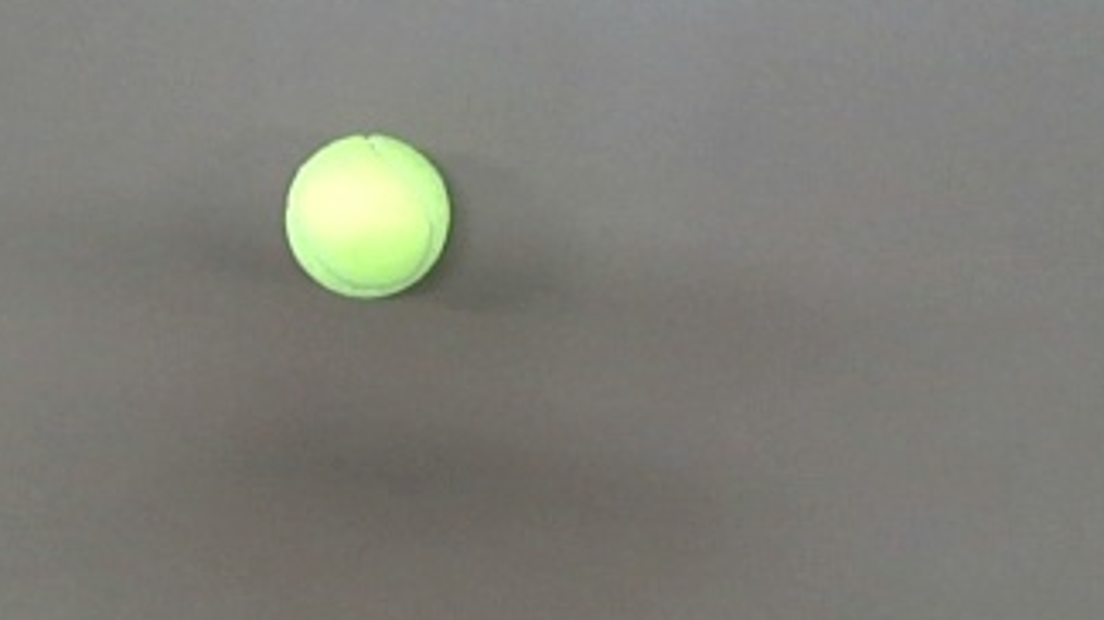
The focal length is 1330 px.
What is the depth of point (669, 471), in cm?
58.4
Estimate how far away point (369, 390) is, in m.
0.58
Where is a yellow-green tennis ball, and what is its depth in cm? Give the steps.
Location: (369, 195)
Edges: (368, 134), (368, 298)
Size in the image = 298 − 134 = 164 px
Actual size ≈ 6.5 cm
Distance = focal length × actual size / size in the image = 1330 × 6.5 / 164 = 52.7 cm
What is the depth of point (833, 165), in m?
0.56
